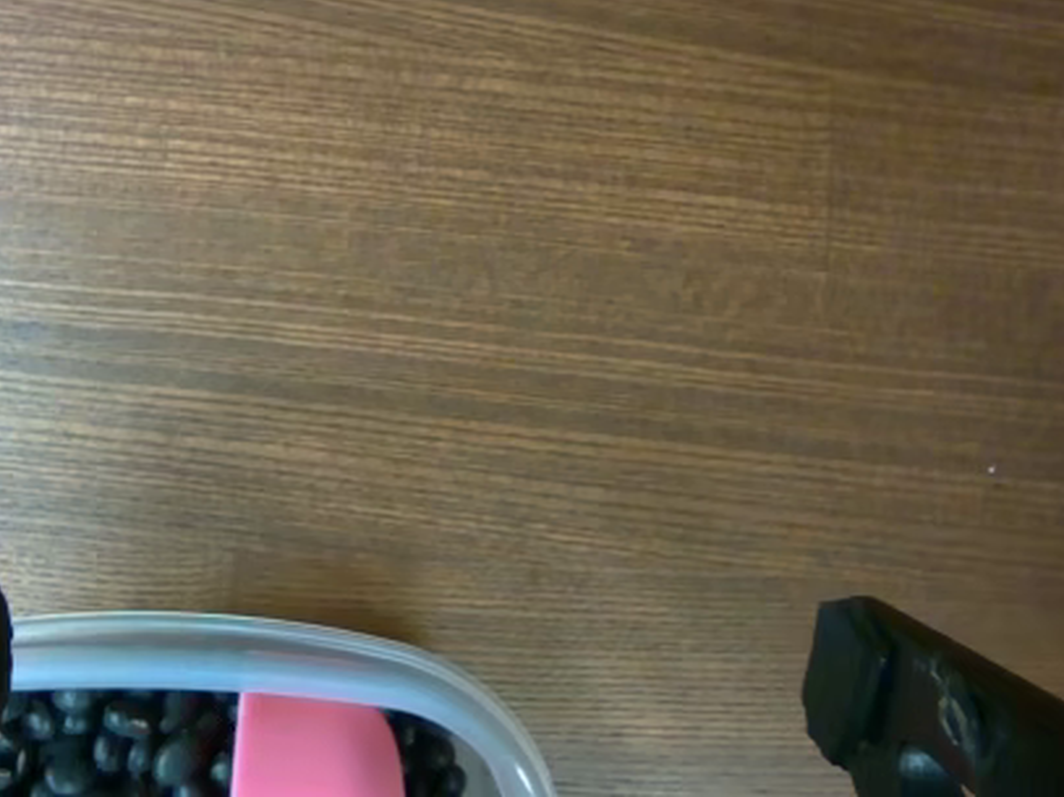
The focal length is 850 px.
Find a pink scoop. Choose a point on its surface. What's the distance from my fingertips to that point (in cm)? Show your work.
Where the fingertips would meet: at (421, 636), depth ≈ 9.5 cm
Pink scoop: at (312, 746), depth ≈ 17.1 cm
Ahead = object depth - fingertip depth = 17.1 - 9.5 = 7.6 cm
Right of the fingertips ≈ -2.2 cm
Down from the fingertips ≈ 5.1 cm
Total distance = sqrt(ahead^2 + right^2 + down^2) = sqrt(7.6^2 + (-2.2)^2 + 5.1^2) = 9.4 cm
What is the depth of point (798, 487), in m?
0.248
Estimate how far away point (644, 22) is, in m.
0.255
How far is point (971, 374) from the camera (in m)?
0.253
